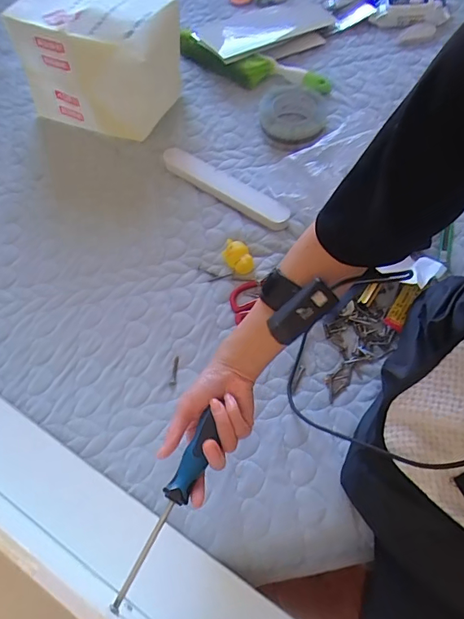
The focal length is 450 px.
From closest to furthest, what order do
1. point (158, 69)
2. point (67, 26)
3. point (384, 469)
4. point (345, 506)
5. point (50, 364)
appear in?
point (384, 469), point (345, 506), point (50, 364), point (67, 26), point (158, 69)

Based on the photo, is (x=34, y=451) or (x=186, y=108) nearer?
(x=34, y=451)

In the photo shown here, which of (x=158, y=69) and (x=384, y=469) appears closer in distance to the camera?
(x=384, y=469)

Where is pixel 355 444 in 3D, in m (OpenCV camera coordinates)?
(0.139, 0.151, 0.502)

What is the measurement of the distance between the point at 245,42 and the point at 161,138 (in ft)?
1.248

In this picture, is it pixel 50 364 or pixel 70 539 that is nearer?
pixel 70 539

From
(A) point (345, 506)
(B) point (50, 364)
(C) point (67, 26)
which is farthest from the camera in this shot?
(C) point (67, 26)

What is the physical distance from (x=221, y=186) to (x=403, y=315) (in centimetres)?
36.1

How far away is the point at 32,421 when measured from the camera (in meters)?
0.573

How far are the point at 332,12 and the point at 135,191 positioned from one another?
64.0cm

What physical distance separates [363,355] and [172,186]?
420 millimetres

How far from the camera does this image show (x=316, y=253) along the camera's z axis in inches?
17.62

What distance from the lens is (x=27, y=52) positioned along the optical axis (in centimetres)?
73.0

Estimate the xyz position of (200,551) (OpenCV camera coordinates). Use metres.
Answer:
(-0.035, 0.268, 0.494)

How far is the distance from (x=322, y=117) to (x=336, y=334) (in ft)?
1.399

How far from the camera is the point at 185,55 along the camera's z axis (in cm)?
86.2

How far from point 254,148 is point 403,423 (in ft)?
1.817

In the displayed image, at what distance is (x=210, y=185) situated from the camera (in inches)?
29.75

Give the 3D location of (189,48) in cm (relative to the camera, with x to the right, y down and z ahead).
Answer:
(-8.2, -51.2, 87.5)

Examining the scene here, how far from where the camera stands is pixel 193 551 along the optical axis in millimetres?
493

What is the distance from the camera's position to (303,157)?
699mm

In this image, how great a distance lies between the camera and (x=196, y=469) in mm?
439

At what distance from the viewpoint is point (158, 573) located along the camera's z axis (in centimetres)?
47.7
